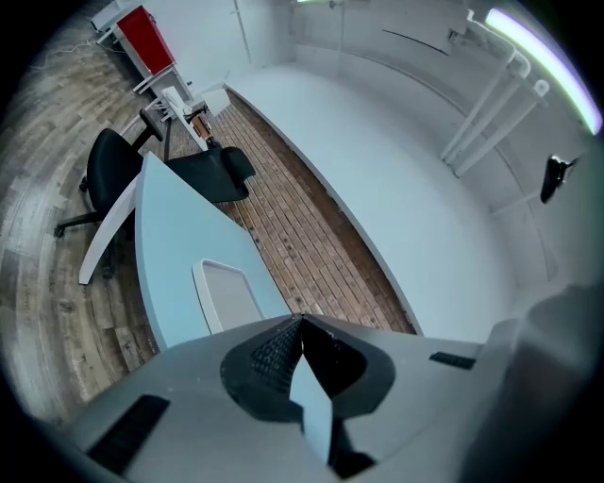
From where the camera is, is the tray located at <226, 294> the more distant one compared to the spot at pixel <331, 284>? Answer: No.
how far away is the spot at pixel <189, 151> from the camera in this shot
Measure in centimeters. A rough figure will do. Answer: 124 centimeters.
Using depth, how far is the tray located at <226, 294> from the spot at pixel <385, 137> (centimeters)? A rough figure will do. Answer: 175 centimeters.
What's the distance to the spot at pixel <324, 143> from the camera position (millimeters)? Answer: 1099 millimeters.
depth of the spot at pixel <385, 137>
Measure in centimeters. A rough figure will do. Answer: 111 centimeters.
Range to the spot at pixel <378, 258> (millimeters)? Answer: 883 millimeters.
